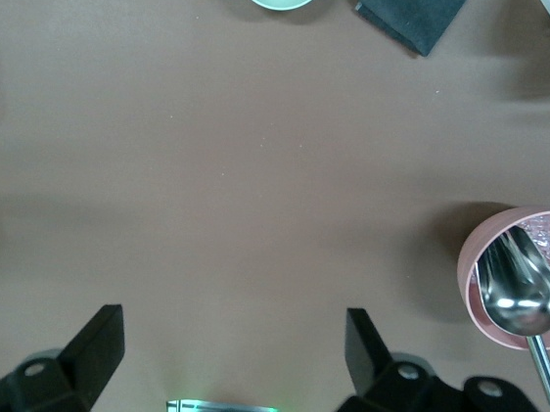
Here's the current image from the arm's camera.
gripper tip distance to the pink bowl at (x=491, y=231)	42 centimetres
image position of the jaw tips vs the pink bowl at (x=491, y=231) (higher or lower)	lower
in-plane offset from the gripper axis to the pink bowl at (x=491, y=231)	right 29 centimetres; down 4 centimetres
